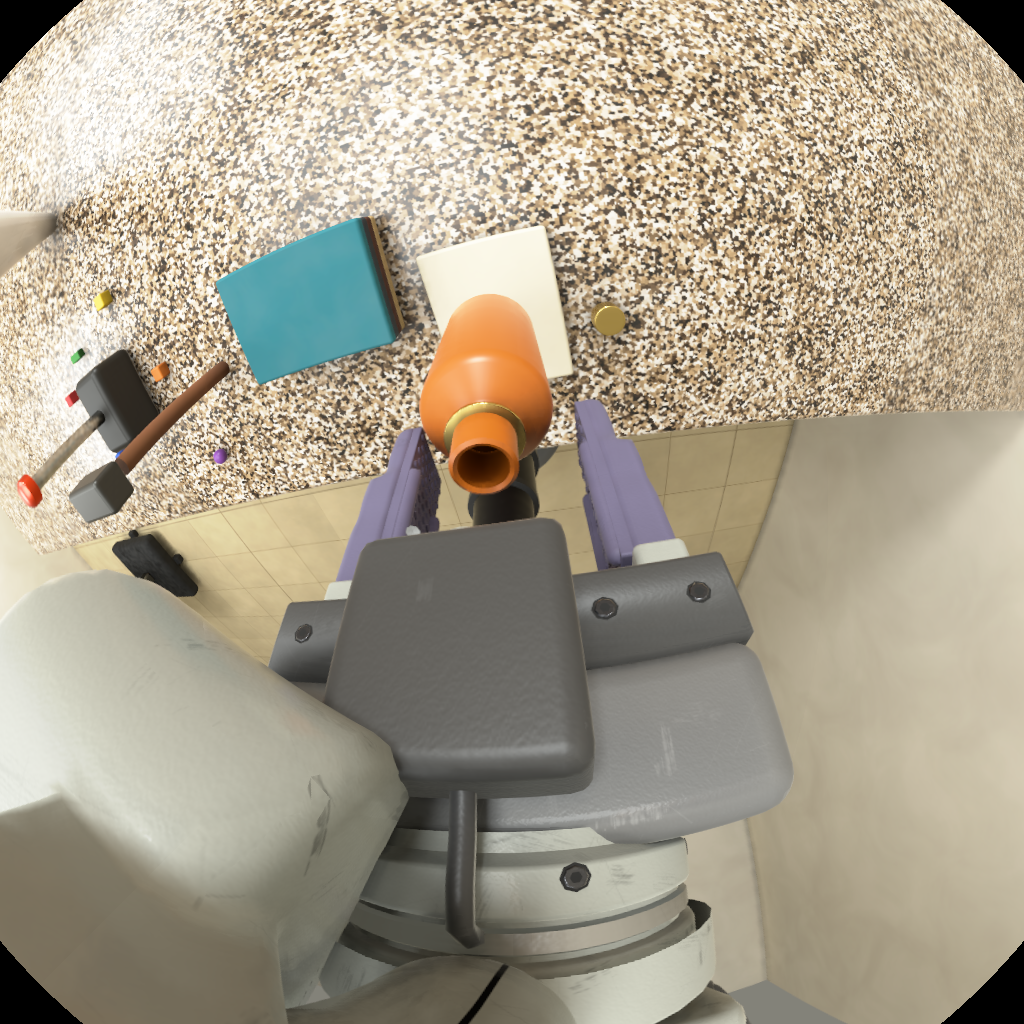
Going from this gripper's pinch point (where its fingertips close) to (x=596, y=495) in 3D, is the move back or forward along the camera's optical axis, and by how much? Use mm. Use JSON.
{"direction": "back", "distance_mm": 50}

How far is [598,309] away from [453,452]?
0.793 ft

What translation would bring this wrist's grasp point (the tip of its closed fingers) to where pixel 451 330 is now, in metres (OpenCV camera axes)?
(-0.022, -0.050, 0.001)

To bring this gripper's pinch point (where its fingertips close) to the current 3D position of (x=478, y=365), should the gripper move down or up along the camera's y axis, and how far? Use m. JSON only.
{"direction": "up", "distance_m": 0.020}

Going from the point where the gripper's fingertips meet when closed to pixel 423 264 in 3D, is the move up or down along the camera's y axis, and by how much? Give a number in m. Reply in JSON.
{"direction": "up", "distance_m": 0.159}

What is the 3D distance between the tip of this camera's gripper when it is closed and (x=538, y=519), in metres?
0.103

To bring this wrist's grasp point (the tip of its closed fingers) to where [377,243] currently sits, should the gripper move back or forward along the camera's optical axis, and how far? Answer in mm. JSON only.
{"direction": "forward", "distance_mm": 88}

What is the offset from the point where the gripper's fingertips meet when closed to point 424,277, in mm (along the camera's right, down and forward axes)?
(-63, -152, 110)

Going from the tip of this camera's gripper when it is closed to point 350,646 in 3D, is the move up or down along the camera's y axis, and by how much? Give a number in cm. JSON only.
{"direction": "down", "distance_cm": 4.4}

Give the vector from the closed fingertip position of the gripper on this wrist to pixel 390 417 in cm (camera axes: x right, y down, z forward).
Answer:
(-11.2, -6.2, 20.6)

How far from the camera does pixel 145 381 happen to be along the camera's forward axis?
11.78 inches

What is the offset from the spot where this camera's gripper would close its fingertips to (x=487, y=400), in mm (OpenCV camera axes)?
(-4, -8, -33)

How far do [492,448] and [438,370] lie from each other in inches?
1.72

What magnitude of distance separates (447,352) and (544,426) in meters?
0.043

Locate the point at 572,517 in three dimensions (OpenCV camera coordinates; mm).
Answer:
(263, 24, 1740)

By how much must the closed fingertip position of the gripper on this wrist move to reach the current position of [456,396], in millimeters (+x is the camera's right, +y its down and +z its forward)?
(-14, -10, -32)

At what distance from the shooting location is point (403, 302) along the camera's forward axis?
11.35 inches

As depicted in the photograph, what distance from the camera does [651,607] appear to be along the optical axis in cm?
6.7

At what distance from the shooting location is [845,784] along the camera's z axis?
0.975 meters

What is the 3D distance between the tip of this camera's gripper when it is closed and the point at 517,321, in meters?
0.056
